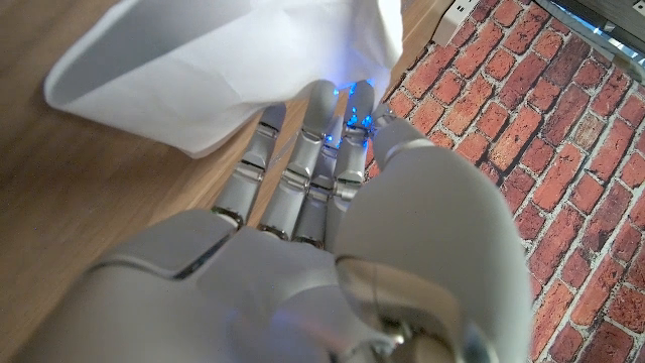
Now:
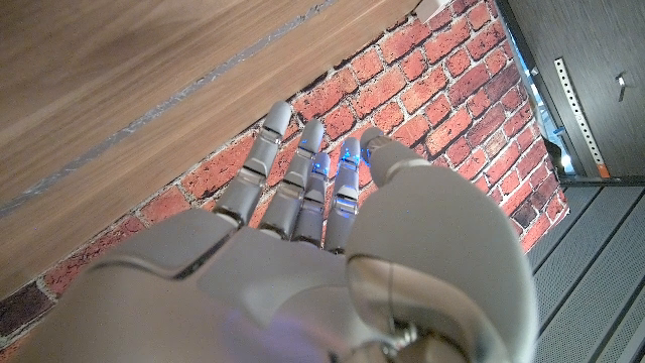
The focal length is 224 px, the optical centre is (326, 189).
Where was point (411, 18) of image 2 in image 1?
[431, 47]
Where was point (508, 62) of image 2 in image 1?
[565, 37]
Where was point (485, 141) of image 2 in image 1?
[571, 133]
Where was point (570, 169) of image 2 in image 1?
out of view
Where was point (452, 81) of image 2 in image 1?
[499, 85]
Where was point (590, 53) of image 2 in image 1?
out of view
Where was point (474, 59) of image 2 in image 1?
[518, 54]
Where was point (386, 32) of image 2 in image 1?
[408, 72]
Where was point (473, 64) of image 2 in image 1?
[519, 58]
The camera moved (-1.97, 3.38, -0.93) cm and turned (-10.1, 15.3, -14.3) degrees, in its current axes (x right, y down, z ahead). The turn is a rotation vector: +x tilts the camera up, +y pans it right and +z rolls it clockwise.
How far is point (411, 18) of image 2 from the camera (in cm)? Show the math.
Same point in image 1: (431, 47)
Lens distortion: small, but non-square pixels can throw off triangulation
Depth ≈ 63.3 cm
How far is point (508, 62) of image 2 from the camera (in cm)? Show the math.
Same point in image 1: (565, 37)
Lens distortion: small, but non-square pixels can throw off triangulation
Depth ≈ 73.7 cm
